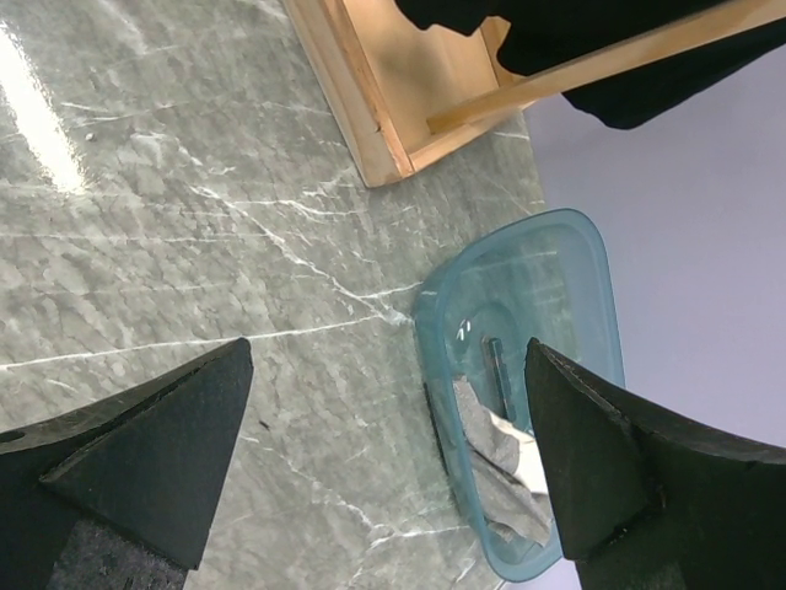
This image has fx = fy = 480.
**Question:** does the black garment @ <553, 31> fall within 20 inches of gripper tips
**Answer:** yes

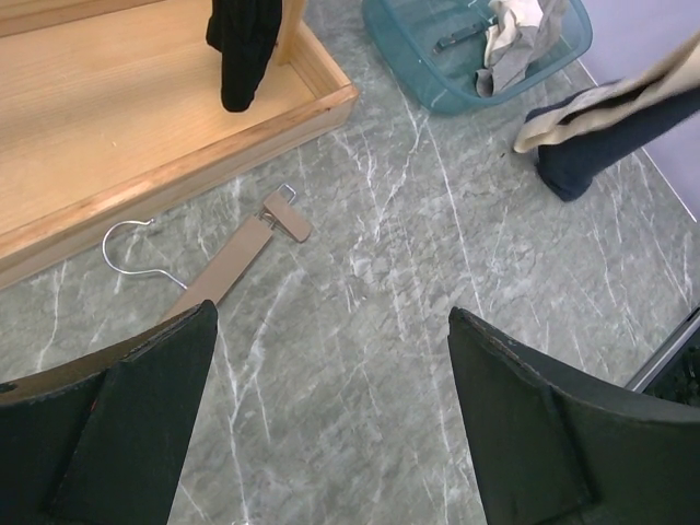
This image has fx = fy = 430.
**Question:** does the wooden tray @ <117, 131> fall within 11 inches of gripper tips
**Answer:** no

